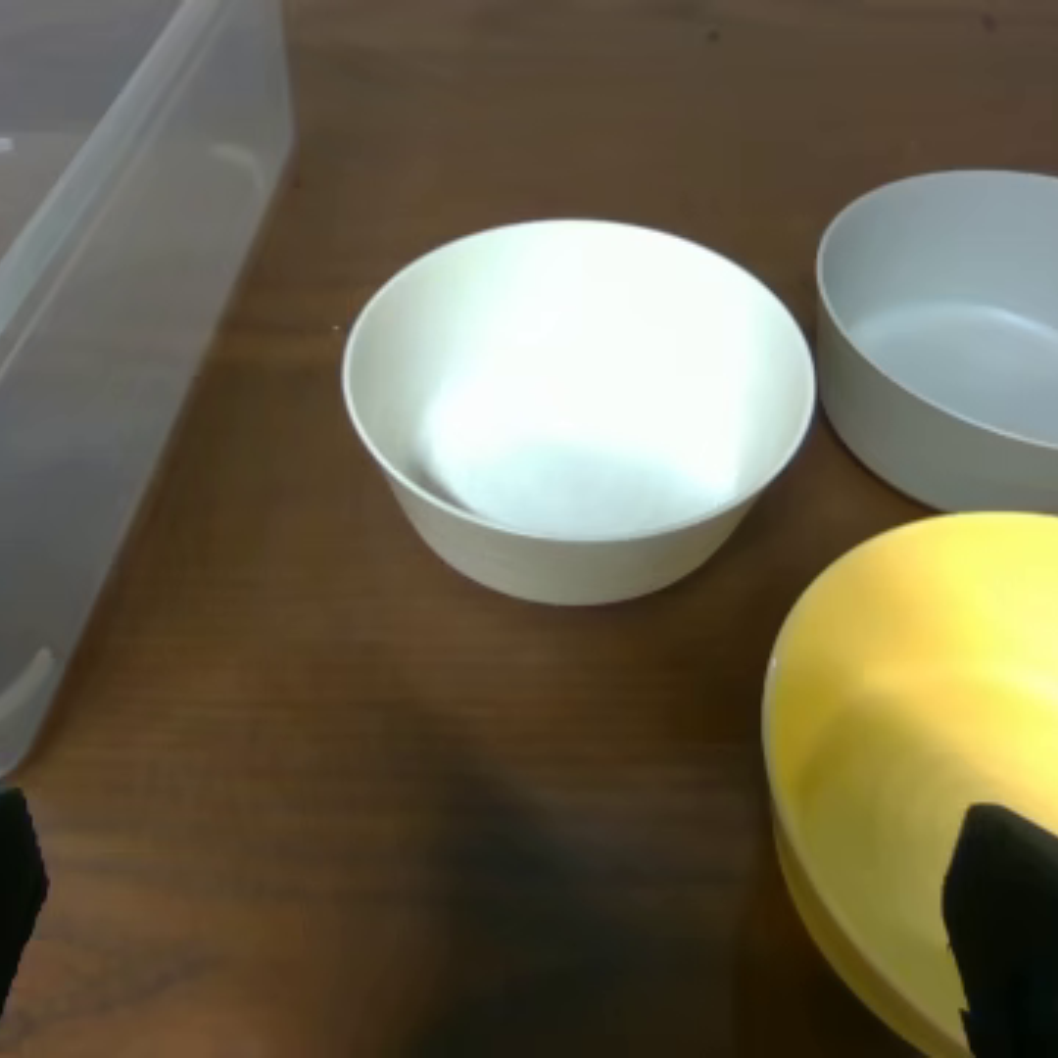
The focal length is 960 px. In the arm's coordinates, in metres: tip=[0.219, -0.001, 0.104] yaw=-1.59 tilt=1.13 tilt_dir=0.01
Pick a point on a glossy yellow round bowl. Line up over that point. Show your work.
Glossy yellow round bowl: pixel (1027, 665)
Where the gripper would land: below the image
Gap right in the image ≈ 0.125 m
Gap up in the image ≈ 0.089 m
Image right, in the arm's axes = (cos(yaw), sin(yaw)) = (cos(-1.59), sin(-1.59)) = (-0.019, -1.000)
Image up, in the arm's axes = (-sin(yaw), cos(yaw)) = (1.000, -0.019)
Move = gap right × image right + gap up × image up = 0.125 × (-0.019, -1.000) + 0.089 × (1.000, -0.019) = (0.087, -0.127) m
Goal = tip + move = (0.219, -0.001) + (0.087, -0.127) = (0.306, -0.128) m
Length of the move = √(0.087² + (-0.127)²) = 0.154 m
Lined up to begin with (within 0.02 m)? 0.154 ≥ 0.02, so no
